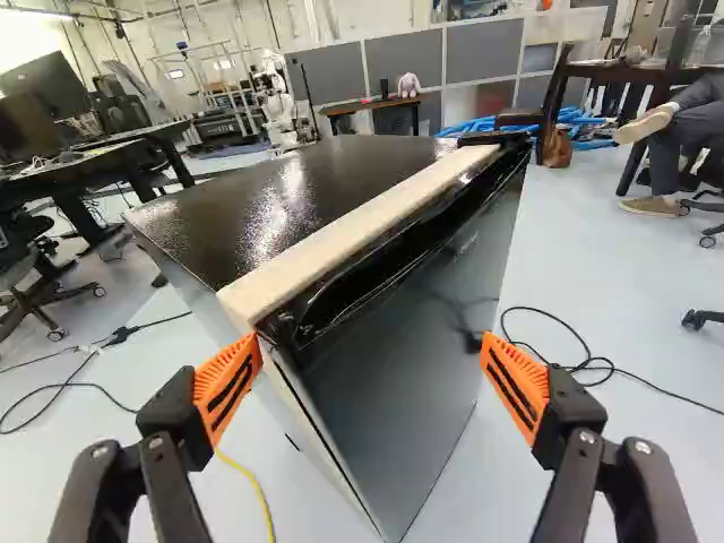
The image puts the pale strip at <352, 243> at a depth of 23 centimeters.
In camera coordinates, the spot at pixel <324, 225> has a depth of 26 centimeters.
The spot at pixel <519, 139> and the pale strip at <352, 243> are 35 centimeters apart.
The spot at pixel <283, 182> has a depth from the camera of 39 centimeters.
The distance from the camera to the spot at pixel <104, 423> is 100 centimeters.
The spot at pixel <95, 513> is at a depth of 8 centimeters.
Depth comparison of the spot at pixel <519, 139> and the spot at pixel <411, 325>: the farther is the spot at pixel <519, 139>.
